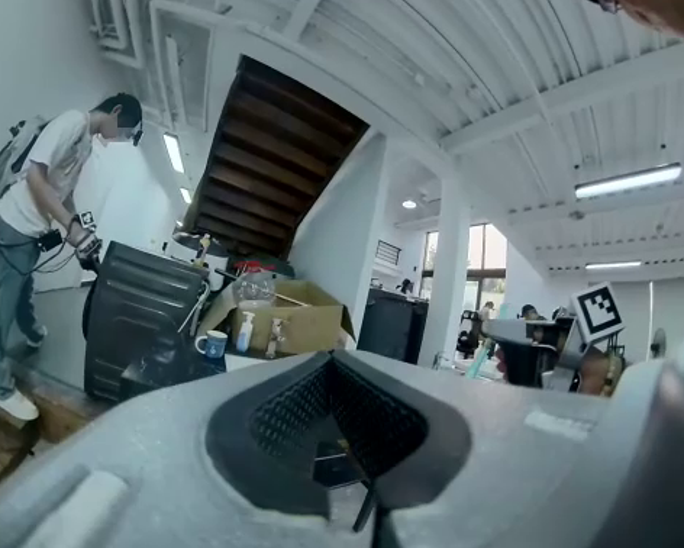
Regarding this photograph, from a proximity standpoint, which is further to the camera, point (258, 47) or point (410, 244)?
point (410, 244)

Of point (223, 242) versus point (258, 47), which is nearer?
point (258, 47)

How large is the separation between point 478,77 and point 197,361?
242.5 centimetres

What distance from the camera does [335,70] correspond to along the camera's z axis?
1.184m

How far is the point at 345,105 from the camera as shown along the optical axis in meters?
1.471

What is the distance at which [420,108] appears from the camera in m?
1.598

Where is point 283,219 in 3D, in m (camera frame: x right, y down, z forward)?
(-0.753, -0.688, 2.679)

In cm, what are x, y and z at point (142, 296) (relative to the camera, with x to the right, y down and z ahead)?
(-96.0, 14.0, 84.7)

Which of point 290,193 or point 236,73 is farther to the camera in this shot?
point 290,193

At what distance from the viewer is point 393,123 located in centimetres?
157.0

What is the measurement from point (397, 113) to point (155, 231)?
16.739 ft

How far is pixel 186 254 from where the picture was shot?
153.7cm

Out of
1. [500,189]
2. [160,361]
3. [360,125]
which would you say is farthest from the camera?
[500,189]

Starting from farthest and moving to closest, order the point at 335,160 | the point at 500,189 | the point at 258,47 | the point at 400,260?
the point at 400,260 > the point at 500,189 > the point at 335,160 > the point at 258,47

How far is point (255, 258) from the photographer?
2077 millimetres

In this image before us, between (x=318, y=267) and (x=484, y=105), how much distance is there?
2.215 metres

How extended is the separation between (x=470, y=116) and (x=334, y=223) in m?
1.700

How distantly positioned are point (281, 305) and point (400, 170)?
16.247 feet

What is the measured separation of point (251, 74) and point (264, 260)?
5.541 ft

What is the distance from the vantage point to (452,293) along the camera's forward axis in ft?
6.140

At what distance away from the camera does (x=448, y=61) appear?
3.541ft

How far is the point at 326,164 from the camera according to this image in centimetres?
218.2

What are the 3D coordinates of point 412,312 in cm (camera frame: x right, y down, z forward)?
(66.4, 37.2, 204.5)
